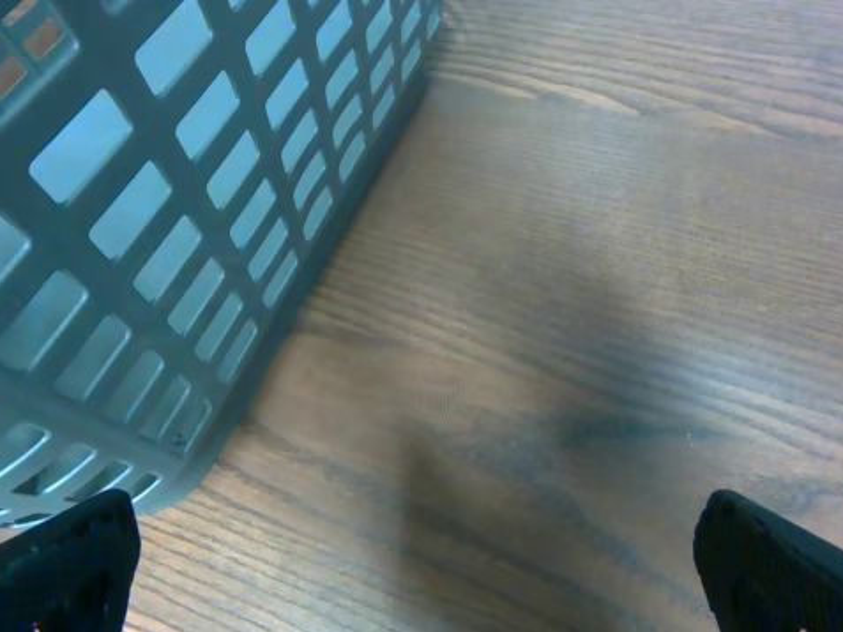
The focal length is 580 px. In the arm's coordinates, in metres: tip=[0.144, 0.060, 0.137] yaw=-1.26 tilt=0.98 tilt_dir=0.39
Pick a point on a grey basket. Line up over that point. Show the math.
Grey basket: at (117, 150)
Where the gripper would land: (452, 592)
Error right in the image ≈ -0.070 m
Error up in the image ≈ 0.082 m
Image right, in the arm's axes = (cos(yaw), sin(yaw)) = (cos(-1.26), sin(-1.26)) = (0.306, -0.952)
Image up, in the arm's axes = (-sin(yaw), cos(yaw)) = (0.952, 0.306)
Move = error right * image right + error up * image up = -0.070 * (0.306, -0.952) + 0.082 * (0.952, 0.306) = (0.057, 0.092) m
Target = tip + move = (0.144, 0.060) + (0.057, 0.092) = (0.201, 0.152) m
Distance to move = sqrt(0.057^2 + 0.092^2) = 0.108 m
Lined up already (within 0.02 m)? 0.108 >= 0.02, so no
